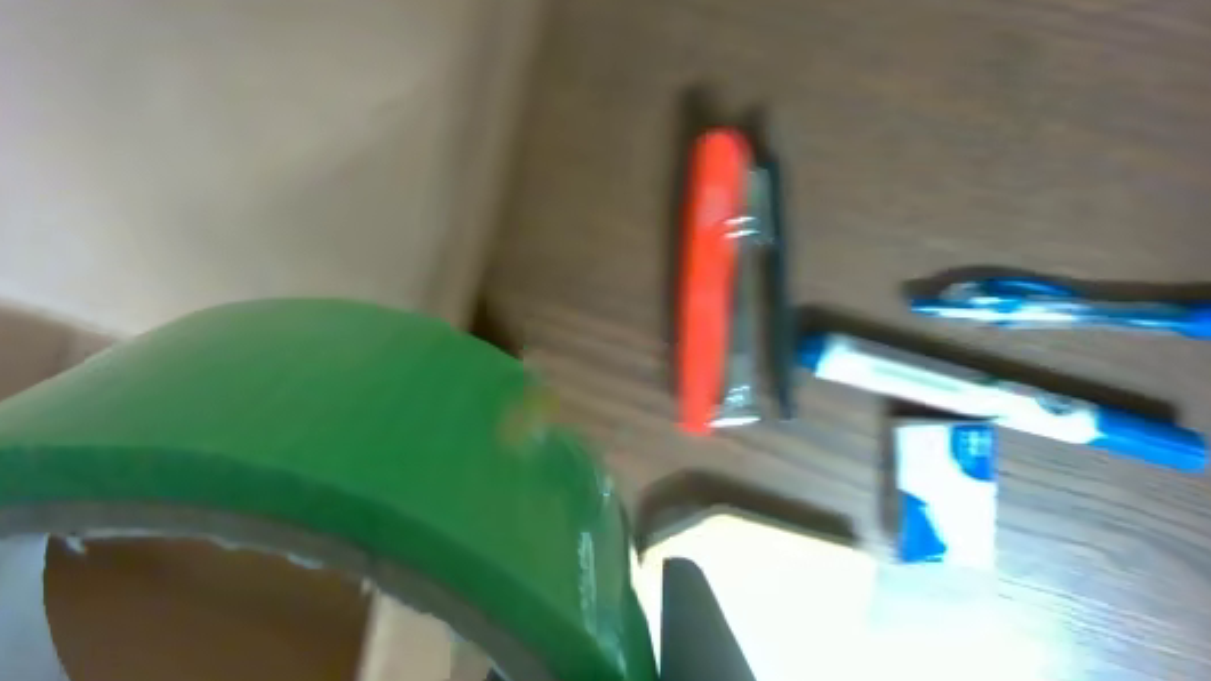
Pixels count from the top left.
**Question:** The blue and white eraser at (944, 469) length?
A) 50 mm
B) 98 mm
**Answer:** A

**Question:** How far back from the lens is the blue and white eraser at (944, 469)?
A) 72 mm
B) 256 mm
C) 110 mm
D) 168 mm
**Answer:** B

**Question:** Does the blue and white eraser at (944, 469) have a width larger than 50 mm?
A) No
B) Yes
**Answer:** A

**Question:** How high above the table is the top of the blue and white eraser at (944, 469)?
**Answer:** 16 mm

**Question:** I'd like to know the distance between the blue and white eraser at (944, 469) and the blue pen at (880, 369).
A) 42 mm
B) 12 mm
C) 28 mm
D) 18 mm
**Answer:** A

